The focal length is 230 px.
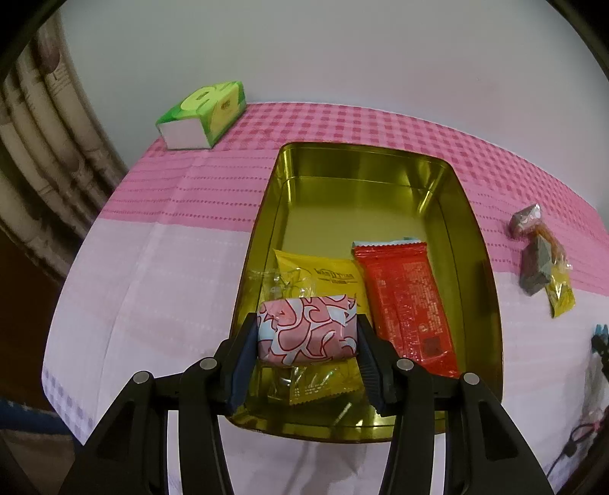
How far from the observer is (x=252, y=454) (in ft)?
0.400

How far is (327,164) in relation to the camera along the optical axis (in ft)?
0.741

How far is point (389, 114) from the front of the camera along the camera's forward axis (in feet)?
1.086

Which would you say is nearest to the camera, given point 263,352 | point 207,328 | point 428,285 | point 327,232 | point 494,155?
point 263,352

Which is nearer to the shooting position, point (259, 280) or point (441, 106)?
point (259, 280)

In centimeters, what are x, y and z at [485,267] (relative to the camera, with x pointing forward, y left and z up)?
(13.9, -13.7, -0.7)

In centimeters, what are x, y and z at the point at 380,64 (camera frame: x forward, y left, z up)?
(26.8, -12.3, 31.1)

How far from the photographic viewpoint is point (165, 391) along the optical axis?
0.206ft

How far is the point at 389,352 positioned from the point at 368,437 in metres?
0.062

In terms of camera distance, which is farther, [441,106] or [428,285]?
[441,106]

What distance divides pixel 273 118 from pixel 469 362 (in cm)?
40.6

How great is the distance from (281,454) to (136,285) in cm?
20.5

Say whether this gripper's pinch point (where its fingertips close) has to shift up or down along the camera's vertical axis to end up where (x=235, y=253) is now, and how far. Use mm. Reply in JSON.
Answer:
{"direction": "up", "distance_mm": 39}

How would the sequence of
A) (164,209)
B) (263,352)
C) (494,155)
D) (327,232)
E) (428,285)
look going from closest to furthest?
(263,352) → (428,285) → (327,232) → (164,209) → (494,155)

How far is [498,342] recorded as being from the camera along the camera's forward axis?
109mm

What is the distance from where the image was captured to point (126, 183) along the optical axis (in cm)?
27.9

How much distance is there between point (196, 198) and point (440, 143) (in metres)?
0.359

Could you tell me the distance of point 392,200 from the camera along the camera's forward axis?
228 mm

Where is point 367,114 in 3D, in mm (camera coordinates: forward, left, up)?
(331, -106, 242)

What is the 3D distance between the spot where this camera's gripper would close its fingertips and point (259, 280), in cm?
5.0

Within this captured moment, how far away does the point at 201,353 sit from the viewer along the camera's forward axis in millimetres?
163

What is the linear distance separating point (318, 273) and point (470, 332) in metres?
0.136

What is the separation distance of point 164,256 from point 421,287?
23.5cm

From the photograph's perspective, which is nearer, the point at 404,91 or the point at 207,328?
the point at 207,328

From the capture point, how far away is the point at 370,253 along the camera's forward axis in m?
0.168

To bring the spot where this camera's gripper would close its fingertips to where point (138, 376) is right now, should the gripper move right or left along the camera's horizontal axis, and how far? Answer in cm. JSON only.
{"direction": "left", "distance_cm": 6.0}

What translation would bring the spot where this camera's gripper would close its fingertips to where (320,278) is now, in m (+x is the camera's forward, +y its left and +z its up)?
(0.021, -0.010, 0.021)
